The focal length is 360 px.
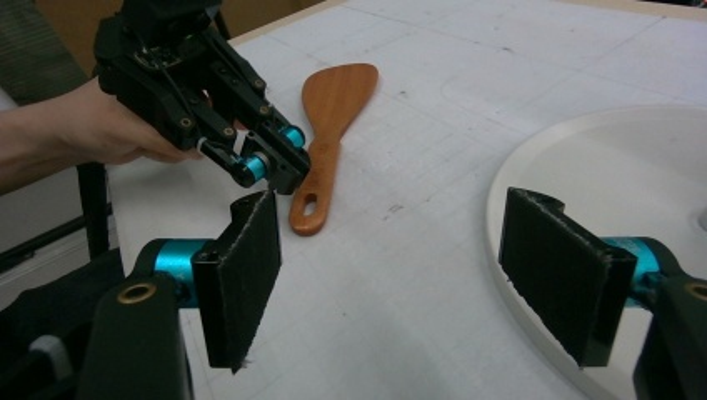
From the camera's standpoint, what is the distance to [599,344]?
0.071 meters

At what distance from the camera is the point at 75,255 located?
4.085 ft

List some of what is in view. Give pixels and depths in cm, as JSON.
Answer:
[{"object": "wooden spatula", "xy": [327, 139], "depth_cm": 28.7}]

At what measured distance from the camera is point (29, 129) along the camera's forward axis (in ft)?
0.796

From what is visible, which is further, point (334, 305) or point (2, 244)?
point (2, 244)

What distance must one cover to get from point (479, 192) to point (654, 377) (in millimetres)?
169

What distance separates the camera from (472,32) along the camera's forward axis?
0.399 m

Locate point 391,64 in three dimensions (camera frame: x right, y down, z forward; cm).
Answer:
(3.9, -14.2, 38.0)

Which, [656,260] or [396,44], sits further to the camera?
[396,44]

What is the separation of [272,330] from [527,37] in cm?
36.5

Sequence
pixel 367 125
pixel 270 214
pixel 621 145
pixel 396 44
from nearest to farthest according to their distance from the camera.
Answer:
pixel 270 214, pixel 621 145, pixel 367 125, pixel 396 44

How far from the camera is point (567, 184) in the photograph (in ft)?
0.660

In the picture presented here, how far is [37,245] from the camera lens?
1.311m

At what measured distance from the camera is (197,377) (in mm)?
175

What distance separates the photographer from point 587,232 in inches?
2.99

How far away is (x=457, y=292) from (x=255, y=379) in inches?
4.14

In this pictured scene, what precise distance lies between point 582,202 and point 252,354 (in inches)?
7.36

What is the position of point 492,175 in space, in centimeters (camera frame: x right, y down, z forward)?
(8.9, -1.5, 23.4)
